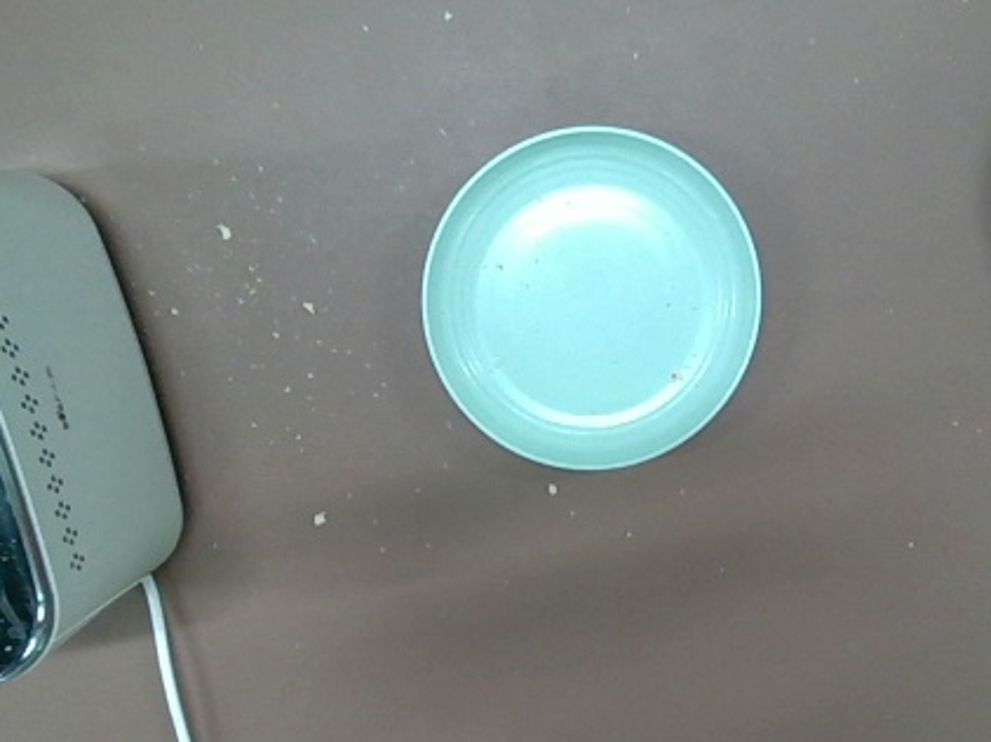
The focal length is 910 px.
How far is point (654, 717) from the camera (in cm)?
62.1
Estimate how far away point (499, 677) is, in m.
0.61
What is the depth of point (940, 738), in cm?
62.6
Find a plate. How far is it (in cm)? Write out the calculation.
Pixel: (592, 280)
Edges: (591, 127), (591, 468)
Span in the image = 468 - 127 = 341 px
Actual span ≈ 19.8 cm
Distance = focal length × actual span / span in the image = 910 × 19.8 / 341 = 52.8 cm
